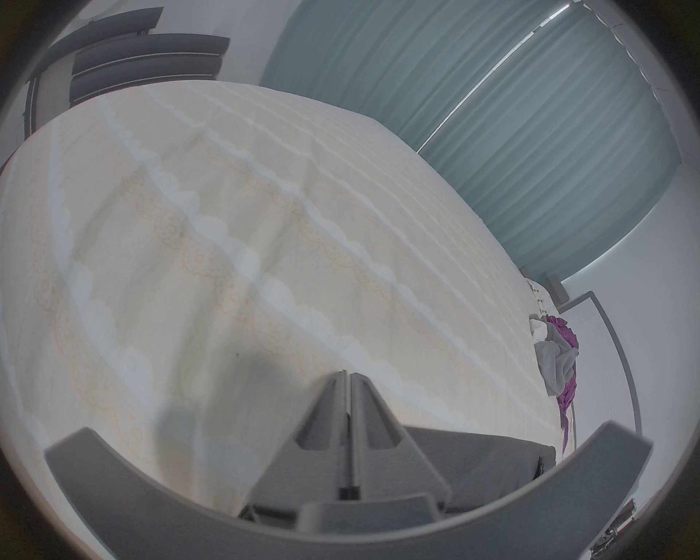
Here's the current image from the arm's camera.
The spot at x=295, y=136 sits 212 mm from the camera.
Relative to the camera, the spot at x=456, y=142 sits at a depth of 1014 mm.
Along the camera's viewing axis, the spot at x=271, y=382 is 74 mm out.
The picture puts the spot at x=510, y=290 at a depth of 469 mm.
